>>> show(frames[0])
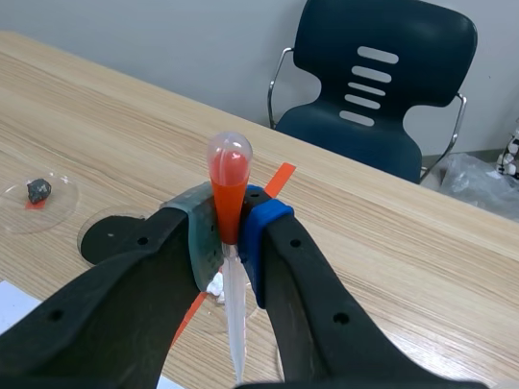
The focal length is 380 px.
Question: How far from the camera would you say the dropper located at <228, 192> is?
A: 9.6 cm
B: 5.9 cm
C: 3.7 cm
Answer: A

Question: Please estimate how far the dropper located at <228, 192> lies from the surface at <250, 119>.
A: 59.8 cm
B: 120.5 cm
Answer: B

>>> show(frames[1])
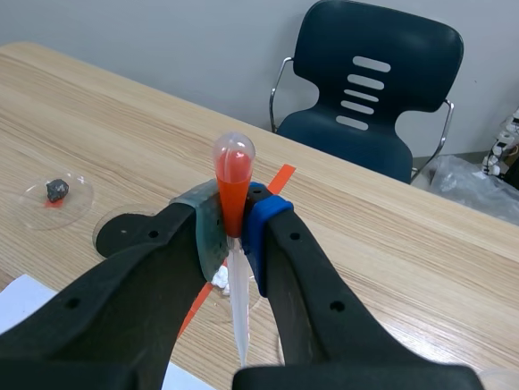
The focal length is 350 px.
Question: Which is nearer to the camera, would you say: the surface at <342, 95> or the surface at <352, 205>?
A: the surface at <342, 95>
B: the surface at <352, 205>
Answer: B

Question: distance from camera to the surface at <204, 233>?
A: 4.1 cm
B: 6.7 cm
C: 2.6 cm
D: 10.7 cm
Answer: D

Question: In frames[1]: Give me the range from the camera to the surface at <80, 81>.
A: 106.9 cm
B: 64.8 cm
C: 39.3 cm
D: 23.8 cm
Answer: B

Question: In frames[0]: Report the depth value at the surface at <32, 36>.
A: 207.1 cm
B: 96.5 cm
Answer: B

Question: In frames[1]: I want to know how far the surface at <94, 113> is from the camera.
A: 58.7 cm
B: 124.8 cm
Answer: A

